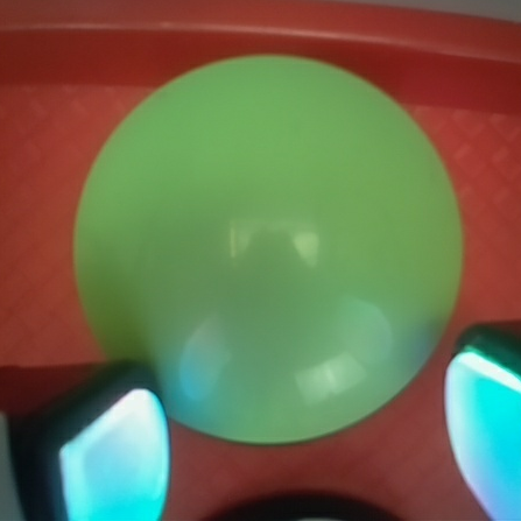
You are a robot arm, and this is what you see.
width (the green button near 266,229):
6.9 cm
